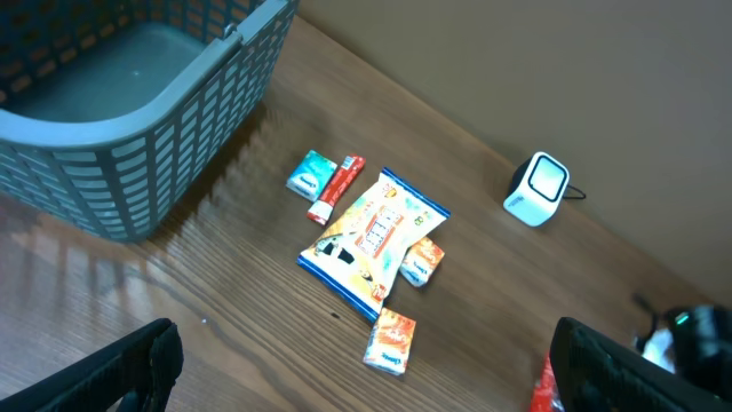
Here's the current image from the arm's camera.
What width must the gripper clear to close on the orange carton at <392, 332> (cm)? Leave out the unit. 5.6
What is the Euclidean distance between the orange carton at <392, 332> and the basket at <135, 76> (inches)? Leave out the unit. 20.8
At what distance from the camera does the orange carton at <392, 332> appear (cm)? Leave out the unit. 50.1
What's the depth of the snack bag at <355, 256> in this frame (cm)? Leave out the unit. 53.7
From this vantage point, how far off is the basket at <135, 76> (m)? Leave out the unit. 0.547
